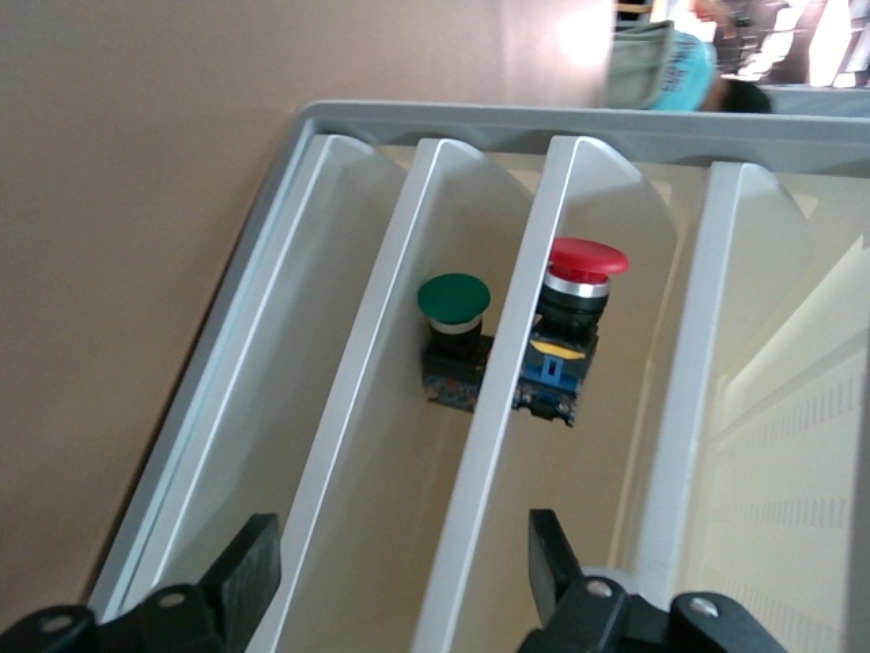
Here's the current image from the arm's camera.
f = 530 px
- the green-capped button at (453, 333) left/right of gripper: right
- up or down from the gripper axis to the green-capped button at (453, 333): up
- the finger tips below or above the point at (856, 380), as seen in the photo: below
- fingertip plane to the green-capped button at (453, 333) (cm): 11.8
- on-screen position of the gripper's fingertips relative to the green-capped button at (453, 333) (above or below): below
